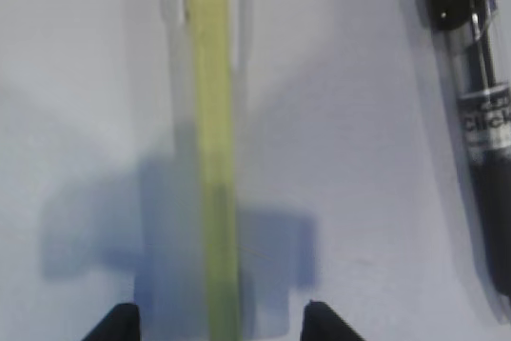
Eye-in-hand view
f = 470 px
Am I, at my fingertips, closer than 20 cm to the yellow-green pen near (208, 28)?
Yes.

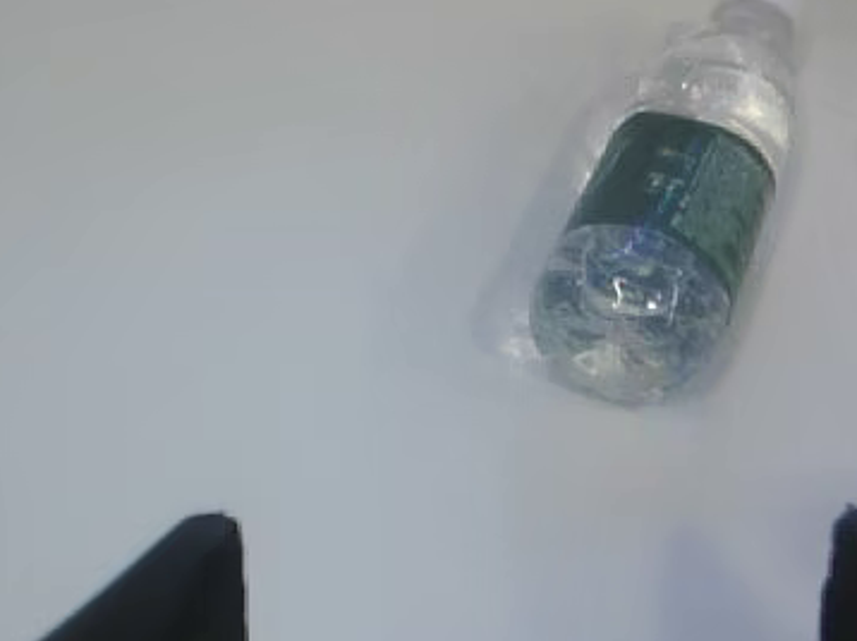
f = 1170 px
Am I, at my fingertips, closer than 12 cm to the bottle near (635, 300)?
No.

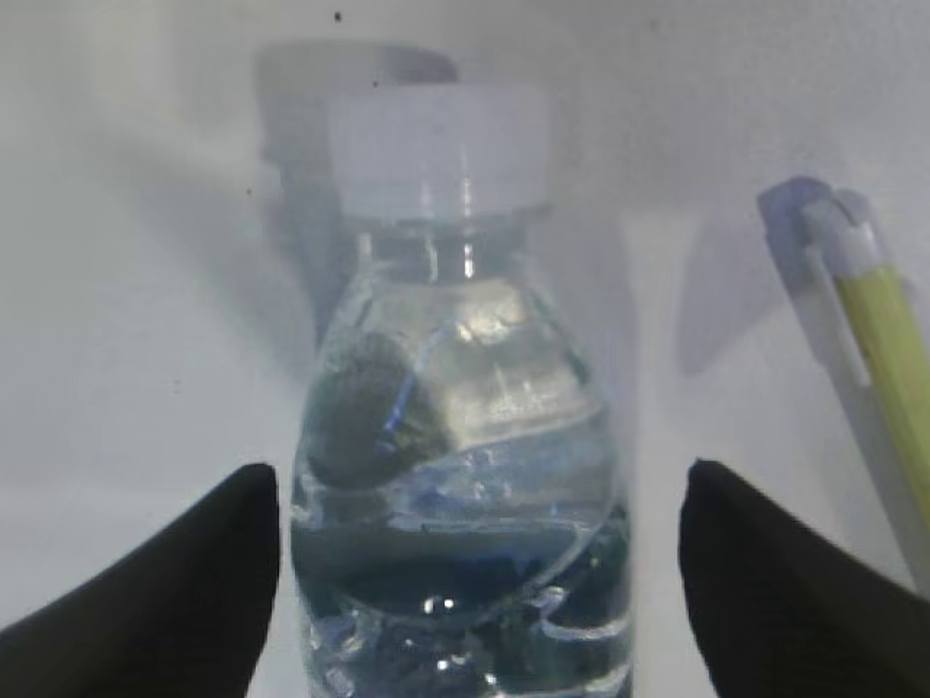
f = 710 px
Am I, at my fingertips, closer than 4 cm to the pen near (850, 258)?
No.

